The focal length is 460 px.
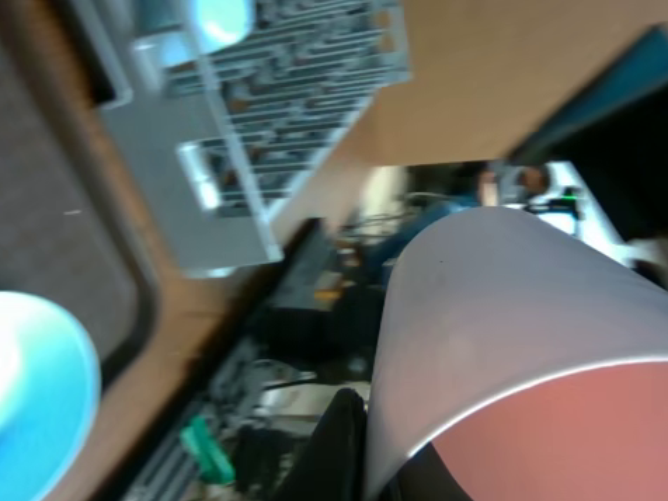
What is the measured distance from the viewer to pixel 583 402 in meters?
0.12

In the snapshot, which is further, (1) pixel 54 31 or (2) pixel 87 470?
(2) pixel 87 470

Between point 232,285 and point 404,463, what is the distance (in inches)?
17.24

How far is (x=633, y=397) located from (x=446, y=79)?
79.4 centimetres

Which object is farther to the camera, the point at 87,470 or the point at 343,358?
the point at 343,358

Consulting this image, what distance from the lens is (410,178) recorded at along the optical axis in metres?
3.55

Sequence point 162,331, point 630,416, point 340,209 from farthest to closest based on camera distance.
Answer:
1. point 340,209
2. point 162,331
3. point 630,416

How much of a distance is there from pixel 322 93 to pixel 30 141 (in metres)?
0.39

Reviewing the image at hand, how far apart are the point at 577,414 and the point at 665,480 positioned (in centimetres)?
2.3

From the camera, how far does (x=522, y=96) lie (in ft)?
2.56

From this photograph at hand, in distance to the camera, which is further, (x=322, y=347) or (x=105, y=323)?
(x=322, y=347)

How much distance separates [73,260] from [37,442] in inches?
4.54

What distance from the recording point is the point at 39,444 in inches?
10.49

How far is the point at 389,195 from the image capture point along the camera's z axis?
3542mm

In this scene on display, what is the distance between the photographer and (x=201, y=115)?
1.023ft

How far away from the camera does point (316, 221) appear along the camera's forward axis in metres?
0.64

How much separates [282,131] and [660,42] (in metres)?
0.44

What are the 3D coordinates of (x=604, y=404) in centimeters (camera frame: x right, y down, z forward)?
(7.0, 4.0, 11.3)

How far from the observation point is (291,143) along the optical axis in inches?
20.63

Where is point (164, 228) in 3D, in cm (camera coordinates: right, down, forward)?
(-13.9, -1.9, 38.5)

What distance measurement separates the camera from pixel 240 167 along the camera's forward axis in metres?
0.33

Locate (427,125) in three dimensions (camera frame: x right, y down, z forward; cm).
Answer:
(18.2, -24.2, 87.5)

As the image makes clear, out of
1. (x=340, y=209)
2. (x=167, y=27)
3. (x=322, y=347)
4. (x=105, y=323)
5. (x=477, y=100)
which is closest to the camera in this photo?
(x=167, y=27)
